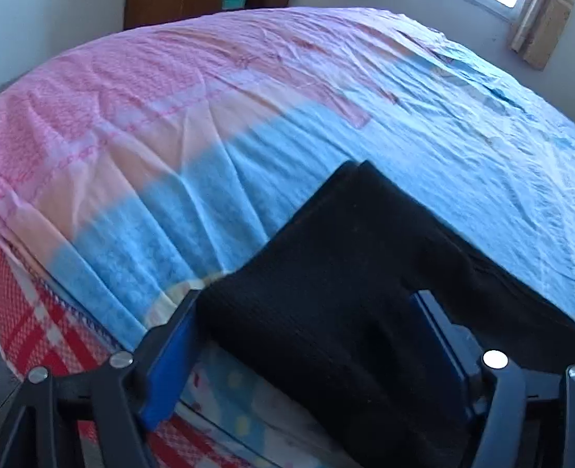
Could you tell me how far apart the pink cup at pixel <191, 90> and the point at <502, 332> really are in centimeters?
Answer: not in frame
whats closer to the camera the point at <314, 144> or the point at <221, 253>
Answer: the point at <221, 253>
Between the point at <375, 262> and the point at <224, 73>, what's closest to the camera?
Answer: the point at <375, 262>
Point to any bed sheet, then give the depth in centimeters.
Answer: <422, 149>, 27.5cm
